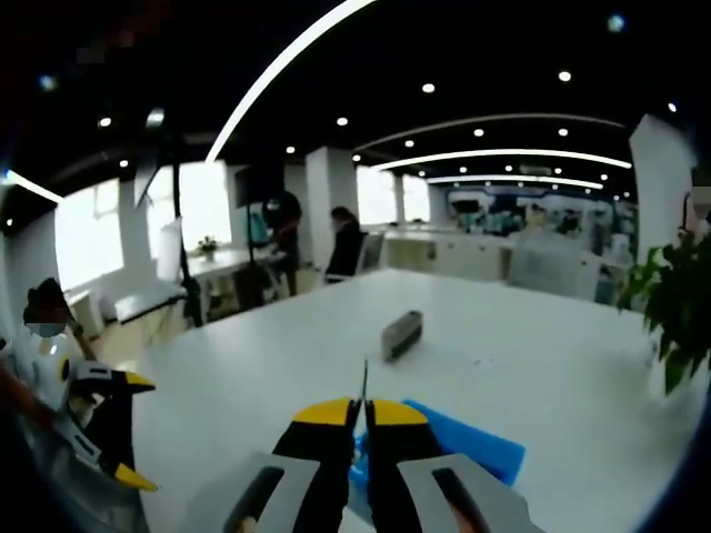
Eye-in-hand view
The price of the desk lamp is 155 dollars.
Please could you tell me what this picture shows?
The picture shows a gripper working over a white table in a bright-windowed office with a dark ceiling.
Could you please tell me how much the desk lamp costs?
The desk lamp costs 155 dollars.
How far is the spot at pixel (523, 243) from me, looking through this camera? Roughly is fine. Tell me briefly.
From the viewpoint of this photo, the spot at pixel (523, 243) is 49 inches away.
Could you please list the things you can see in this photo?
I can see a white table, a grey block, a blue object, black and grey grippers with yellow tips, green plants, people, a chair, windows and ceiling lights.
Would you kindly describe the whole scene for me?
A pair of gripper jaws with yellow tips reaches over a large white table, with a blue object beneath them and a grey block further ahead. Another gripper with yellow tips is at the left, and a leafy plant is at the right. Behind the table is an open office with people, desks, bright windows and a dark ceiling with curved strip lights.
